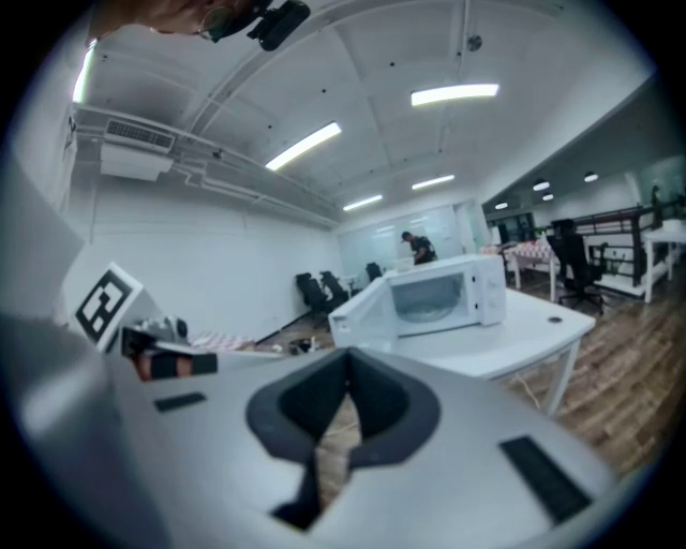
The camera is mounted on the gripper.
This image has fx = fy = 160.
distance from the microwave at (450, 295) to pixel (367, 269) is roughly 474 centimeters
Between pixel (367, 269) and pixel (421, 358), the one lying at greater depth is pixel (367, 269).
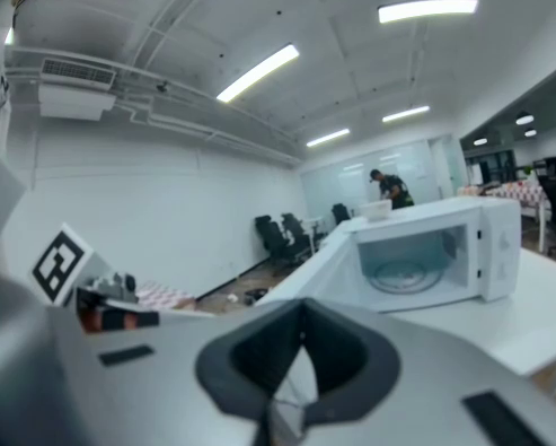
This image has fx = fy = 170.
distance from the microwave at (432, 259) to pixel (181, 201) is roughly 324 centimeters
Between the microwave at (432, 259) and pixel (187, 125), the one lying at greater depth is pixel (187, 125).
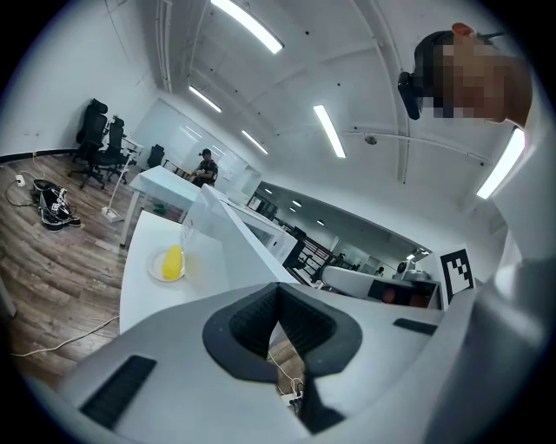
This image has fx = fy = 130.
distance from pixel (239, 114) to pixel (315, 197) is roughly 421 centimeters
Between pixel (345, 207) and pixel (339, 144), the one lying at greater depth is pixel (345, 207).
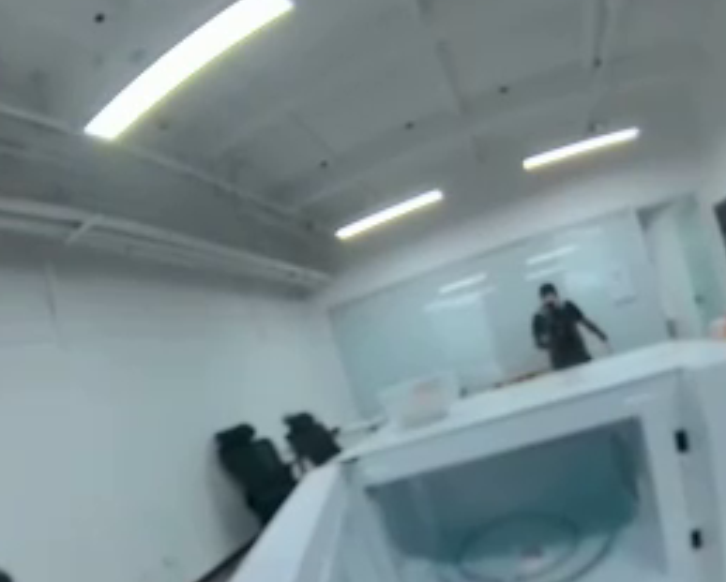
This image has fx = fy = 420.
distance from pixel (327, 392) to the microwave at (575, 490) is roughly 524 centimeters
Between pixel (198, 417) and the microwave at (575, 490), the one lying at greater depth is pixel (198, 417).
